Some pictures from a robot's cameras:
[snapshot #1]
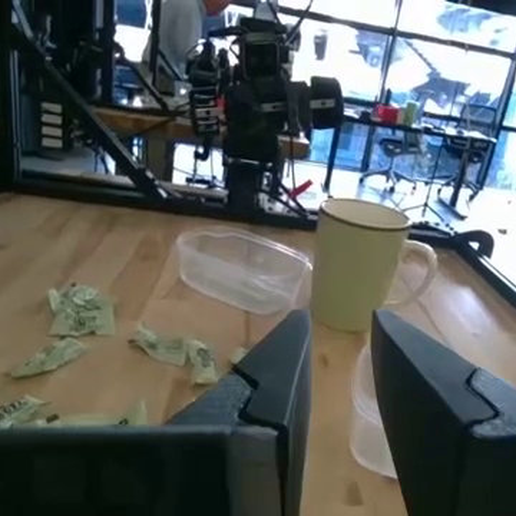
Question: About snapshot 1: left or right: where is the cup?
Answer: right

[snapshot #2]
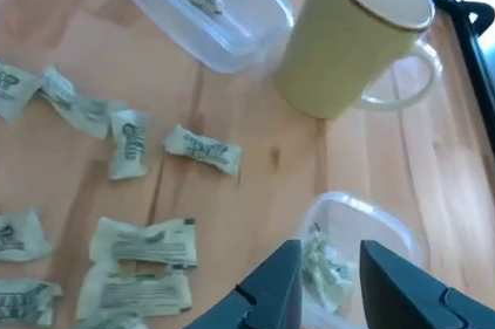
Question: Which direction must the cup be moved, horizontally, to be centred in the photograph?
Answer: left

